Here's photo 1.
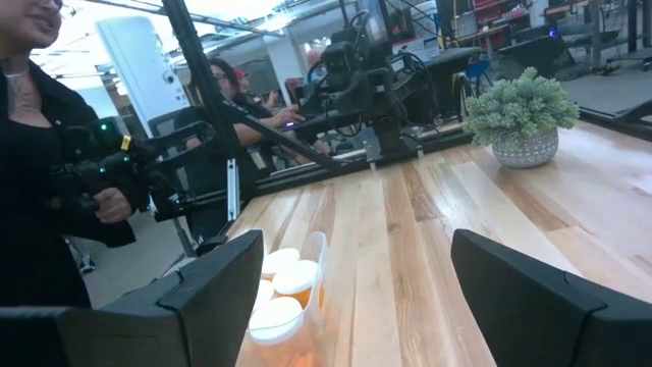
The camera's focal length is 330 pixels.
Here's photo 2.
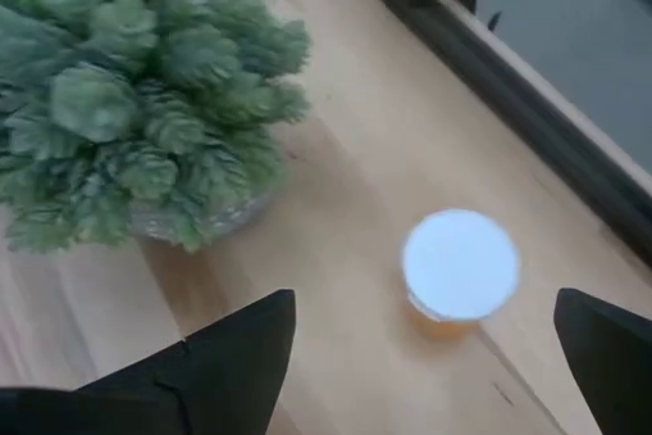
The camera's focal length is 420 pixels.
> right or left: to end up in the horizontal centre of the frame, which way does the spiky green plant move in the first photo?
Left
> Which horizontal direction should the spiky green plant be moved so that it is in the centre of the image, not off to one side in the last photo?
Right
